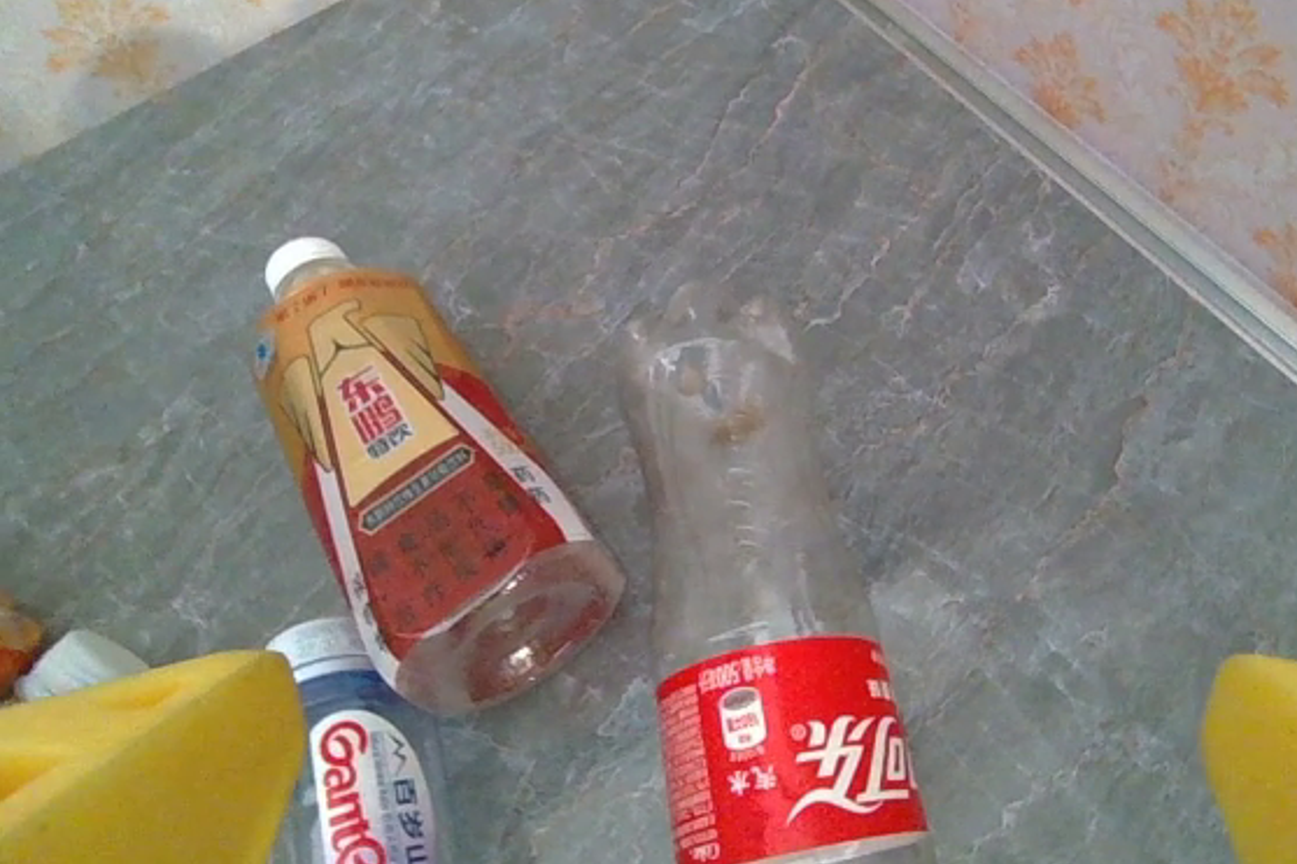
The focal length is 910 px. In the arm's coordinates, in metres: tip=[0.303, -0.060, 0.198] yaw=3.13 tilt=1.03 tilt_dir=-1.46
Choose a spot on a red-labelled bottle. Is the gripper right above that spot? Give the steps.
Red-labelled bottle: pixel (788, 755)
Spot straight below the gripper: (863, 816)
Offset right in the image: about -0.016 m
Offset up in the image: about 0.013 m
Image right, in the arm's axes = (cos(yaw), sin(yaw)) = (cos(3.13), sin(3.13)) = (-1.000, 0.012)
Image up, in the arm's axes = (-sin(yaw), cos(yaw)) = (-0.012, -1.000)
Move = offset right * image right + offset up * image up = -0.016 * (-1.000, 0.012) + 0.013 * (-0.012, -1.000) = (0.016, -0.013) m
Goal = tip + move = (0.303, -0.060) + (0.016, -0.013) = (0.319, -0.073) m
Length of the move = sqrt(0.016^2 + (-0.013)^2) = 0.021 m
Lined up (within 0.02 m)? 0.021 >= 0.02, so no
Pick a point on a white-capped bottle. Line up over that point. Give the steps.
White-capped bottle: pixel (429, 501)
Spot straight below the gripper: (863, 816)
Offset right in the image: about -0.113 m
Offset up in the image: about 0.079 m
Image right, in the arm's axes = (cos(yaw), sin(yaw)) = (cos(3.13), sin(3.13)) = (-1.000, 0.012)
Image up, in the arm's axes = (-sin(yaw), cos(yaw)) = (-0.012, -1.000)
Move = offset right * image right + offset up * image up = -0.113 * (-1.000, 0.012) + 0.079 * (-0.012, -1.000) = (0.112, -0.080) m
Goal = tip + move = (0.303, -0.060) + (0.112, -0.080) = (0.415, -0.140) m
Length of the move = sqrt(0.112^2 + (-0.080)^2) = 0.138 m
Lined up before the move (within 0.02 m)? 0.138 >= 0.02, so no
